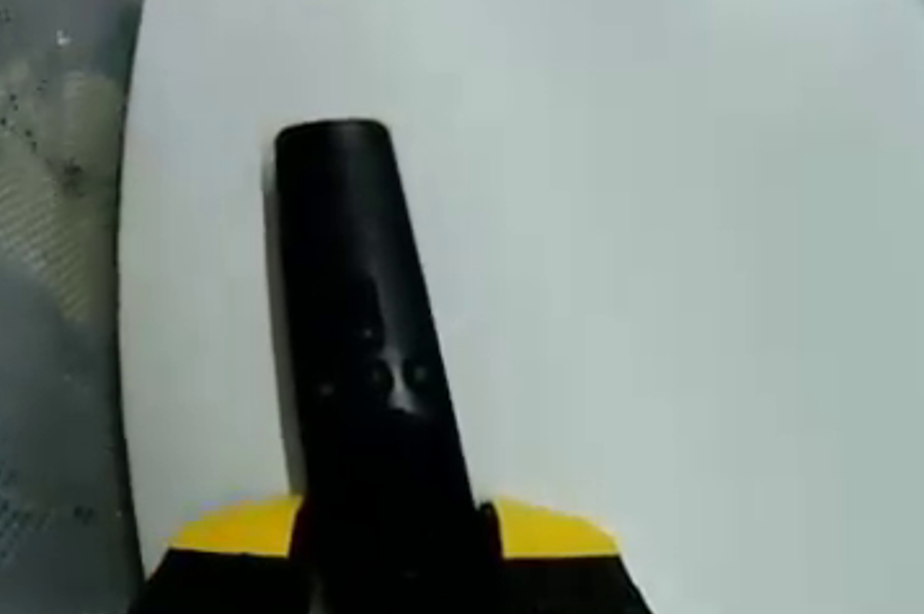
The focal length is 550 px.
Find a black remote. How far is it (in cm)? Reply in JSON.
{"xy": [393, 519], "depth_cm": 10.6}
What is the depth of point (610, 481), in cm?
12.7
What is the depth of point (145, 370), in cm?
14.1
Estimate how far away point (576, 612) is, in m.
0.062
